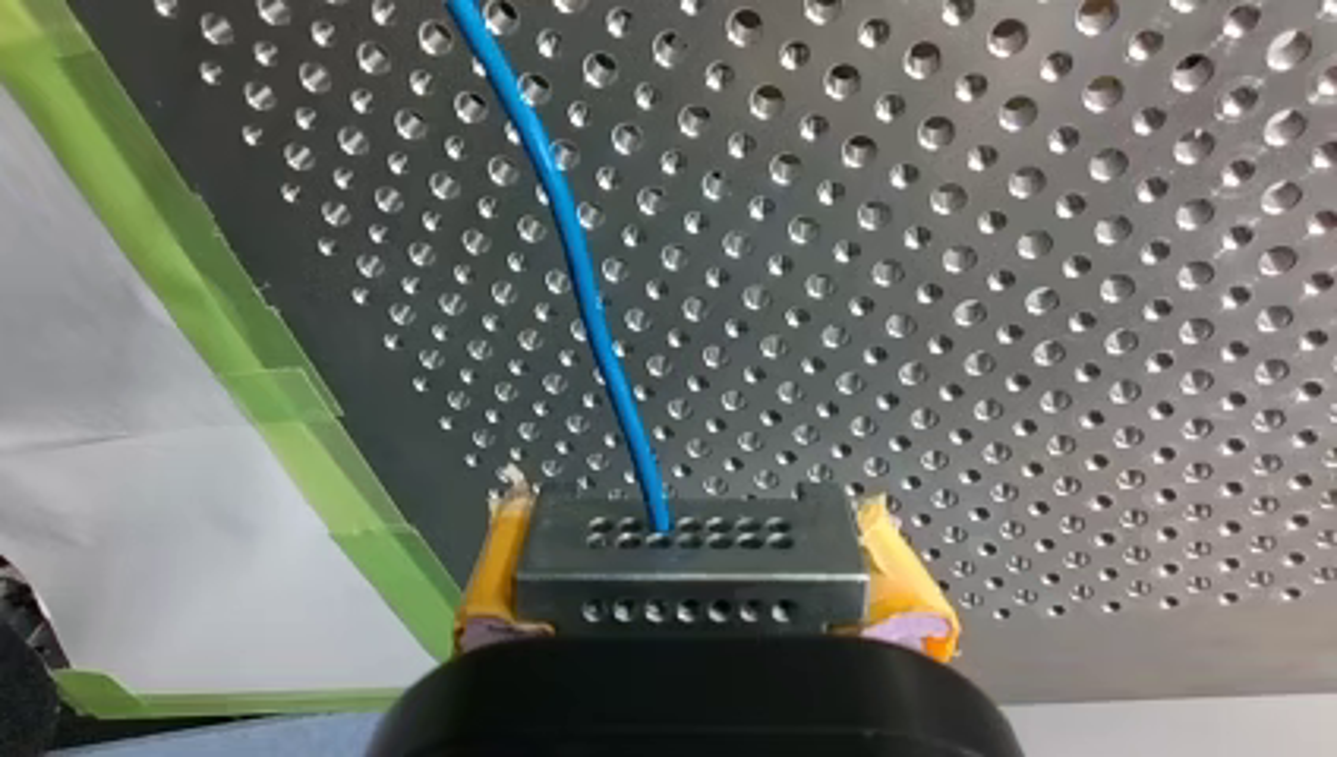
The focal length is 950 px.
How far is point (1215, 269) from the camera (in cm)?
26.3
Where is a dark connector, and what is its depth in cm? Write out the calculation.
Position in the image: (695, 553)
Opposite edges: (521, 555), (862, 555)
Size in pixels = 862 - 521 = 341 px
Real size: about 4.0 cm
Depth = focal length * real size / size in pixels = 950 * 4.0 / 341 = 11.1 cm
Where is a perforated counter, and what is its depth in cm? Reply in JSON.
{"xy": [1023, 316], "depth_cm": 28.4}
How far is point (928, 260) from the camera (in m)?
0.276
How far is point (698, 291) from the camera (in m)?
0.297
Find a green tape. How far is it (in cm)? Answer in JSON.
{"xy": [203, 316], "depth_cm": 34.1}
